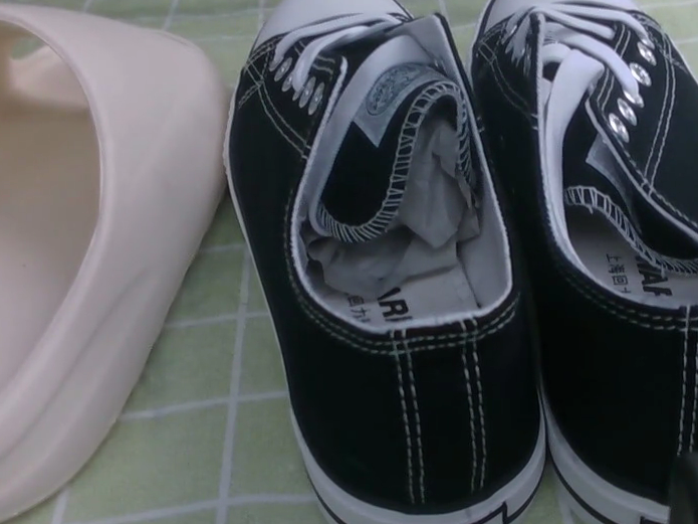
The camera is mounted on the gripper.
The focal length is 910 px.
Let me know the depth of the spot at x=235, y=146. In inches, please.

approximately 11.9in

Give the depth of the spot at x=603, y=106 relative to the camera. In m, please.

approximately 0.245m

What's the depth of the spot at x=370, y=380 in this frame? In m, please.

approximately 0.210m

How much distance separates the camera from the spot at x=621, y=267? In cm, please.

approximately 23.0cm

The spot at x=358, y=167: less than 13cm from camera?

no

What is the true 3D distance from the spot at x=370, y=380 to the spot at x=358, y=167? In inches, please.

approximately 3.2in

